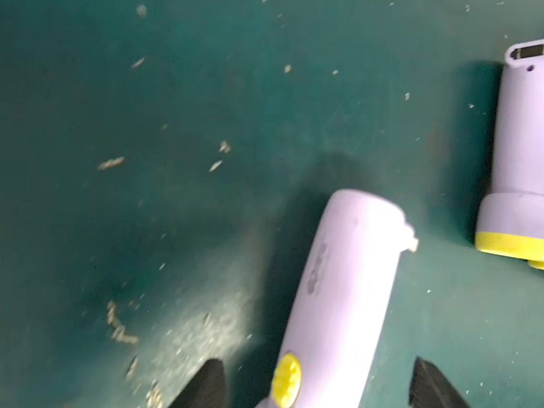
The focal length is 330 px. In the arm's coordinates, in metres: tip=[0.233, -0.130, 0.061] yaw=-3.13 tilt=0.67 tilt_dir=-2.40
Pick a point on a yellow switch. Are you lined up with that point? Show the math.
Yellow switch: at (286, 380)
Where the gripper would land, going straight down: (256, 316)
Gap right in the picture: about 0.003 m
Gap up in the picture: about -0.015 m
Picture right, in the arm's axes = (cos(yaw), sin(yaw)) = (cos(-3.13), sin(-3.13)) = (-1.000, -0.012)
Picture up, in the arm's axes = (-sin(yaw), cos(yaw)) = (0.012, -1.000)
Move = gap right * picture right + gap up * picture up = 0.003 * (-1.000, -0.012) + (-0.015) * (0.012, -1.000) = (-0.003, 0.015) m
Target = tip + move = (0.233, -0.130) + (-0.003, 0.015) = (0.230, -0.115) m
Distance to move = sqrt((-0.003)^2 + 0.015^2) = 0.015 m
Lined up (within 0.02 m)? 0.015 < 0.02, so yes
